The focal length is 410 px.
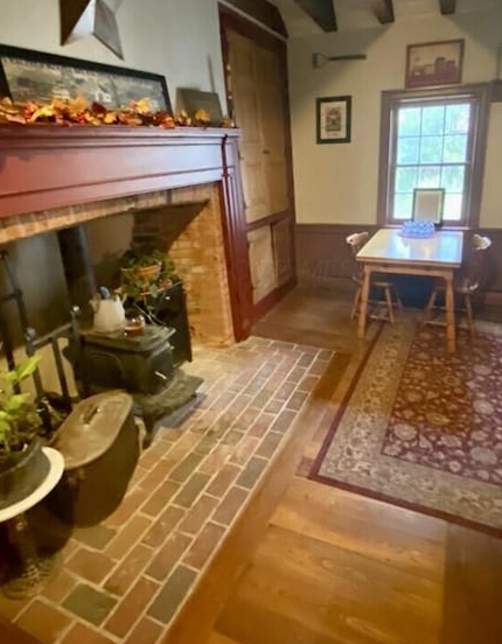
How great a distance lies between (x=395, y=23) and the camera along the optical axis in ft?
10.7

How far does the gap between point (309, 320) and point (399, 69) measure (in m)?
2.49

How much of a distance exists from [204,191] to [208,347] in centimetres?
129

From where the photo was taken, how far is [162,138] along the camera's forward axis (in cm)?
229

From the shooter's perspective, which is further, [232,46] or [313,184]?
[313,184]

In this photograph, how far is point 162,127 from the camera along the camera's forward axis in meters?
2.17

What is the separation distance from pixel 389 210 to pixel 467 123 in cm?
105

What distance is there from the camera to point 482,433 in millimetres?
2269

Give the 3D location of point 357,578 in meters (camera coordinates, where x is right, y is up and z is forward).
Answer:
(0.42, -0.97, 1.69)

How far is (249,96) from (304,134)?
36.0 inches

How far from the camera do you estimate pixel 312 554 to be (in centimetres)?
179

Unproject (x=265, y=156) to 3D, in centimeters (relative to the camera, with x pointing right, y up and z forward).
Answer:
(15, 158, 369)

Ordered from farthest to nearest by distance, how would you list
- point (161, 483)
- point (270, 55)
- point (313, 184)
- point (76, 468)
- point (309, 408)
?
1. point (313, 184)
2. point (270, 55)
3. point (309, 408)
4. point (161, 483)
5. point (76, 468)

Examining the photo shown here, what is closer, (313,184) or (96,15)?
(96,15)

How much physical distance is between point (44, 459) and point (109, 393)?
52cm

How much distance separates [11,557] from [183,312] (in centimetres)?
158

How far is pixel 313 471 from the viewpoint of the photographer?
2.18 m

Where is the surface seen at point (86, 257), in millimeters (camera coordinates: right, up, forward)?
(-1084, 458, 2789)

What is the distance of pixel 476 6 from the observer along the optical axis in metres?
2.95

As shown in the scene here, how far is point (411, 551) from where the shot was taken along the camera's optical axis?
1.74m

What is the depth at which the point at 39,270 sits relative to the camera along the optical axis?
2588 mm

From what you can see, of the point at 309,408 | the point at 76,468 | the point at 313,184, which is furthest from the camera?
the point at 313,184

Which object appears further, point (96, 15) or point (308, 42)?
point (308, 42)
